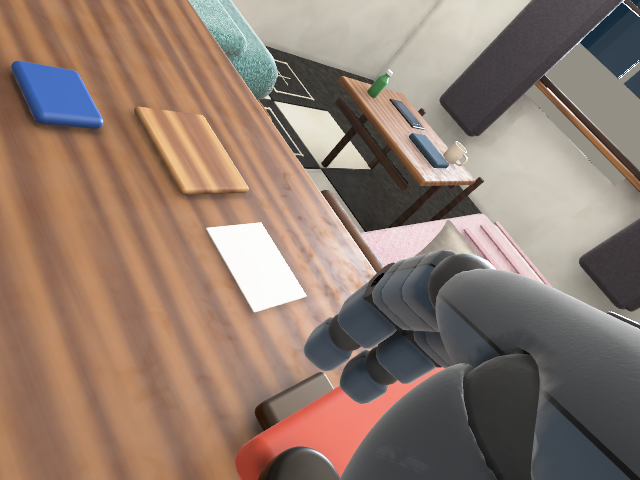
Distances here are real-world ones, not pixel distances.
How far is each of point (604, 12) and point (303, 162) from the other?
7.703ft

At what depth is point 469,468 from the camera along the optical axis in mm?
63

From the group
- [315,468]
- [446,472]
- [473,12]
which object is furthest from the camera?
[473,12]

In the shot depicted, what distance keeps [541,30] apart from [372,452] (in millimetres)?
3936

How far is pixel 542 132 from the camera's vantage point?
3.564m

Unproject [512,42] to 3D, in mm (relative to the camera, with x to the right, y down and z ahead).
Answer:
(1440, -1478, 3455)

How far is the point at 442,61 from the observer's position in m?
3.992

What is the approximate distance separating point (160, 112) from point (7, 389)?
438mm

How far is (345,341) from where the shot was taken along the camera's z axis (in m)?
0.165

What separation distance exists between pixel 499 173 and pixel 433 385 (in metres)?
4.035

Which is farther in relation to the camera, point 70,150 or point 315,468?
point 70,150

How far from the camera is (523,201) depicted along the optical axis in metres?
3.700

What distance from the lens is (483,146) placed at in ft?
12.633

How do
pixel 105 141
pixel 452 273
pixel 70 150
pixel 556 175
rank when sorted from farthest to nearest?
pixel 556 175 → pixel 105 141 → pixel 70 150 → pixel 452 273

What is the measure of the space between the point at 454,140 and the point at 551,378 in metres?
4.189

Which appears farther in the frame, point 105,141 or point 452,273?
point 105,141

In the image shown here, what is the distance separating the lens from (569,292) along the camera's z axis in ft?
11.682

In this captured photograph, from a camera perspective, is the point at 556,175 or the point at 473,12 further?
the point at 473,12

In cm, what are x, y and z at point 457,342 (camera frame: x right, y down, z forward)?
(2.7, 2.0, 9.0)

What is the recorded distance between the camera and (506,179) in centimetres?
376.4

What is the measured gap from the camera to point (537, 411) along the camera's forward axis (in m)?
0.061

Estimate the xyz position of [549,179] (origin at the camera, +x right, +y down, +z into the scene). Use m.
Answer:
(1.773, -0.467, 3.567)

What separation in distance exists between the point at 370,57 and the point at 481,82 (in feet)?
3.359
